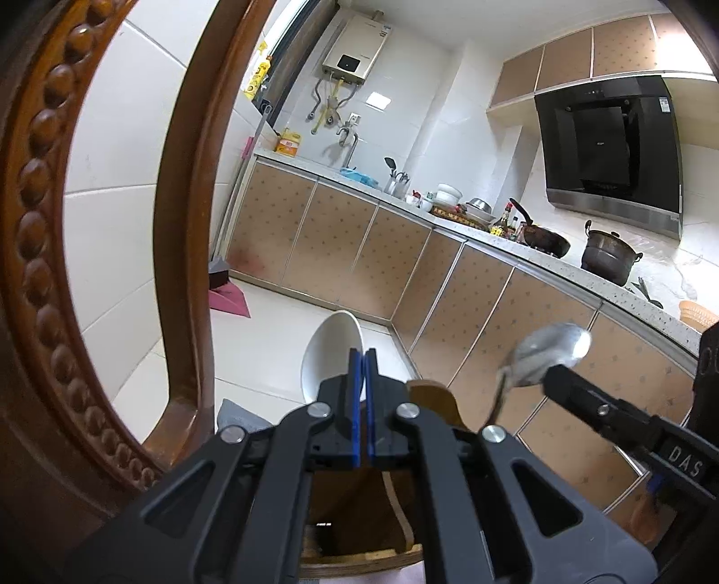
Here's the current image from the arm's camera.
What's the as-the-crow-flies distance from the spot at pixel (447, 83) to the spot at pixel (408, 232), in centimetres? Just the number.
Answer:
127.1
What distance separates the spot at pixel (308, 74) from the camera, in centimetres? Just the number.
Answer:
164.0
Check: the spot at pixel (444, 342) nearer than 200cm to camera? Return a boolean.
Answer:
true
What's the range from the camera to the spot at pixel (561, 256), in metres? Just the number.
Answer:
1.080
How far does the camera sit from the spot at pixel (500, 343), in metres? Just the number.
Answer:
0.884
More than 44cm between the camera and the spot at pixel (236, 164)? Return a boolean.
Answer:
true
